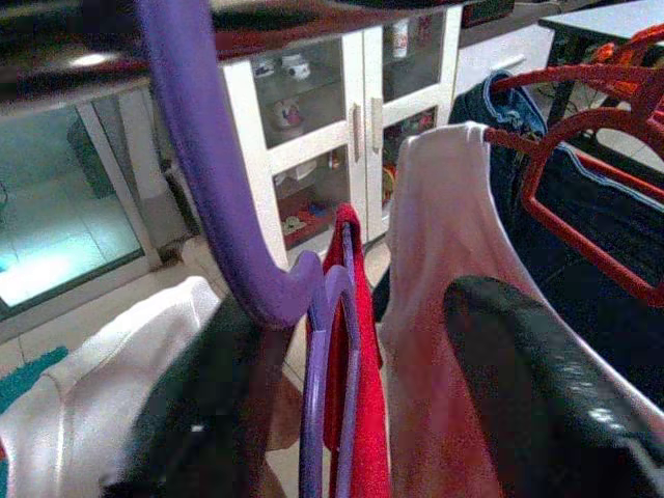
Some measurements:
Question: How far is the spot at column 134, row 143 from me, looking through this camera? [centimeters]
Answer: 103.3cm.

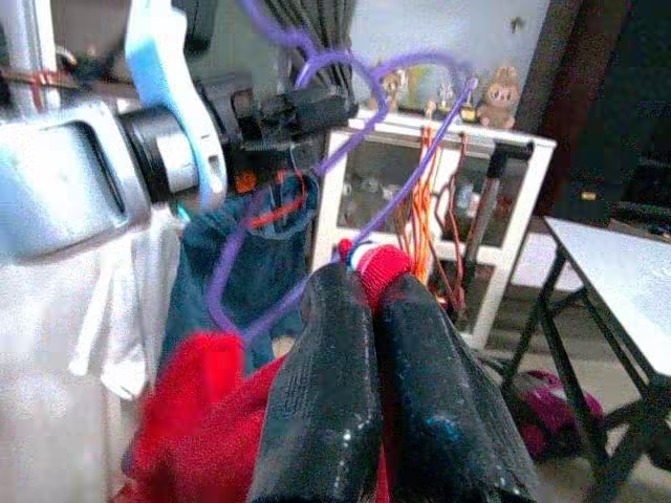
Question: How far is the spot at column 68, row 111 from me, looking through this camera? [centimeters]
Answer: 16.9cm.

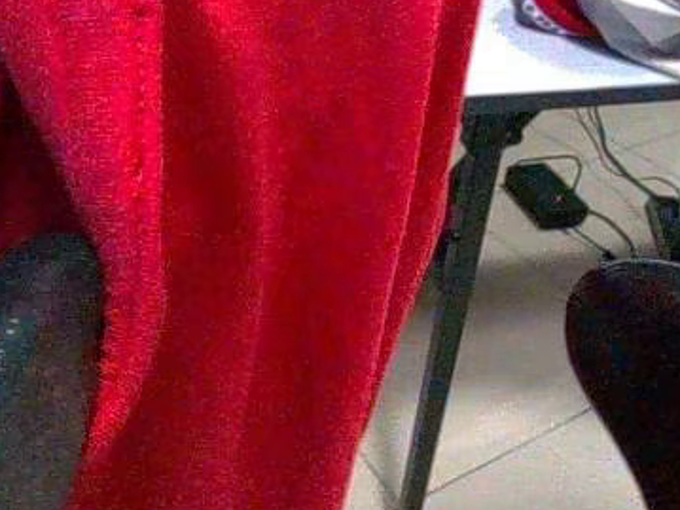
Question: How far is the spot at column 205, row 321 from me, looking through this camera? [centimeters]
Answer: 10.9cm.

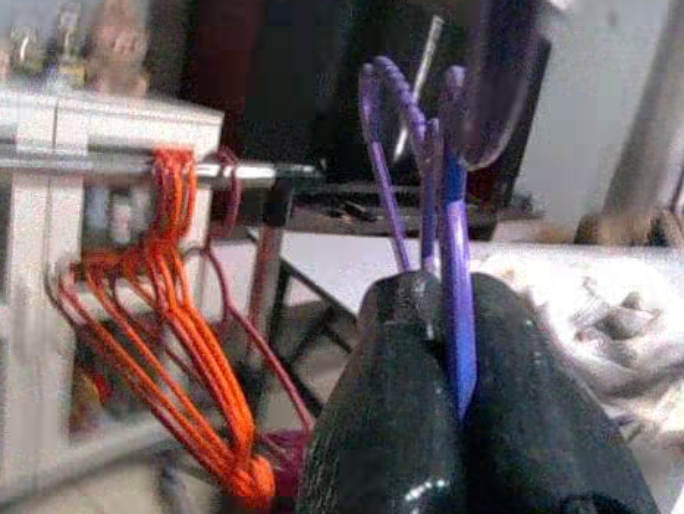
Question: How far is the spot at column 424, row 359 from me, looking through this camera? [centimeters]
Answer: 6.9cm.

